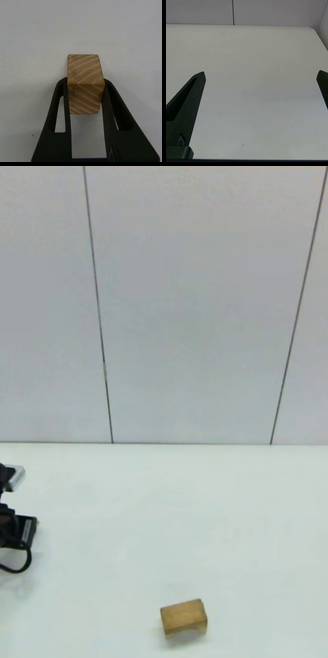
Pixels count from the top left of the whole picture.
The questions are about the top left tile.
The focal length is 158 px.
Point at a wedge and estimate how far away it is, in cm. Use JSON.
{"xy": [84, 84], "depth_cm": 10.1}
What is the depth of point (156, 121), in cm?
13.3
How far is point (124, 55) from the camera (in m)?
0.130
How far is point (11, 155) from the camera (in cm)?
12.8
